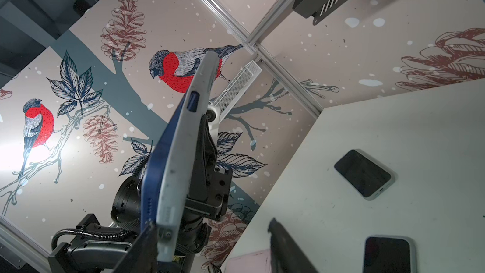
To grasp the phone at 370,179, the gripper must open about 2.8 in.
